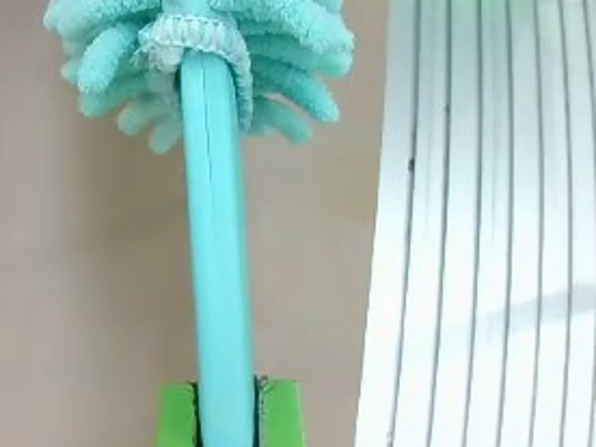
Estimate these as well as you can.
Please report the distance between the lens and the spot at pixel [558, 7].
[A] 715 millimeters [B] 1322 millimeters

[A] 715 millimeters

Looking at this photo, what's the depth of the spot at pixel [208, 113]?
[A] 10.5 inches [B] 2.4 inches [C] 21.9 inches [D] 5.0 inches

[D] 5.0 inches

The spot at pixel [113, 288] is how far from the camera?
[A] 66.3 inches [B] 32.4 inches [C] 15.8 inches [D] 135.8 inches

[C] 15.8 inches

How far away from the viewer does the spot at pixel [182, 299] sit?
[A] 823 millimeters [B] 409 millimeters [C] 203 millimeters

[B] 409 millimeters

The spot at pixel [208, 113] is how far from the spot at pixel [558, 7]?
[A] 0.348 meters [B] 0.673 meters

[B] 0.673 meters

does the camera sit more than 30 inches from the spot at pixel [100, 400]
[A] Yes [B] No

[B] No

